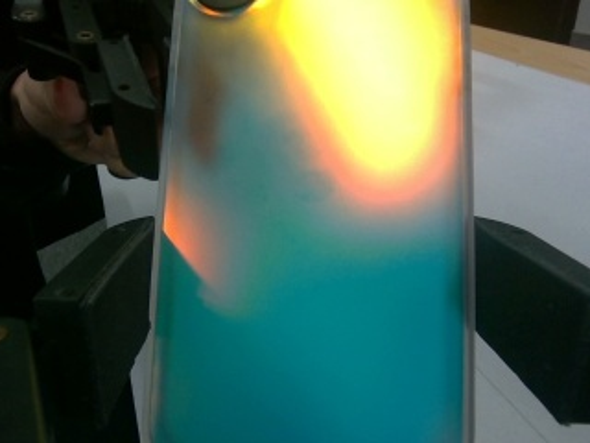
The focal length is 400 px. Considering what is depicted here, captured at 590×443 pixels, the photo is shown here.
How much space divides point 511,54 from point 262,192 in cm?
56.5

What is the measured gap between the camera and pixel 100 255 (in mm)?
69

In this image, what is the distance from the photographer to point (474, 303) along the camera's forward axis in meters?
0.086

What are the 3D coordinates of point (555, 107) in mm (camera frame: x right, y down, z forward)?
(253, -111, 403)

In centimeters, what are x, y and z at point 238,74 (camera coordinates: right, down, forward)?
(-1.2, -3.1, 8.4)

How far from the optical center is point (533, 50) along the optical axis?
521 millimetres

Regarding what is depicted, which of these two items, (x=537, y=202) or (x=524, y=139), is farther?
(x=524, y=139)

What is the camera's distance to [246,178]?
8.2 cm

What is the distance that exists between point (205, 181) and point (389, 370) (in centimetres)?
5.2

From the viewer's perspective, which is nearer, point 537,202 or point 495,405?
point 495,405

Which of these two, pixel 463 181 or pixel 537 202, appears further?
pixel 537 202

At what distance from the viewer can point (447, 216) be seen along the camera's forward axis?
0.080m

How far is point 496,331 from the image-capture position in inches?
3.23

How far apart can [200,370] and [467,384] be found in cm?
5.2

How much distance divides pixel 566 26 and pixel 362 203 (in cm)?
191.3

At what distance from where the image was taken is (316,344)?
0.256 ft

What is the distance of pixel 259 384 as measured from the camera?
77 mm
